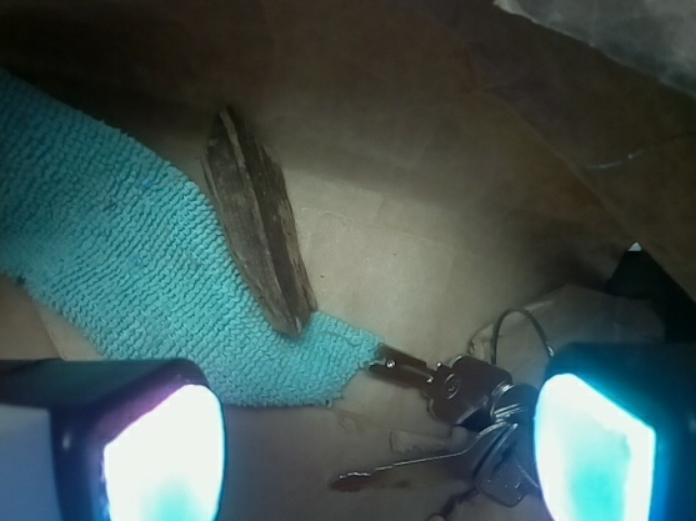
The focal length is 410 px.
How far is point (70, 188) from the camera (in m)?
0.103
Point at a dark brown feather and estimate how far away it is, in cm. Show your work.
Pixel: (260, 225)
Edge pixels: (225, 107), (285, 335)
Size in pixels = √((285 - 225)² + (335 - 107)²) = 236 px
Physical size ≈ 6.9 cm
Depth = focal length · physical size / size in pixels = 410 · 6.9 / 236 = 12.0 cm
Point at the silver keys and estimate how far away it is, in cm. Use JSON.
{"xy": [472, 417], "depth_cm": 13.7}
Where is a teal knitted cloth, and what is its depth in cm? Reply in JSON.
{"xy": [129, 260], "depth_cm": 11.1}
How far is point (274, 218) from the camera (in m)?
0.124
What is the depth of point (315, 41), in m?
0.100
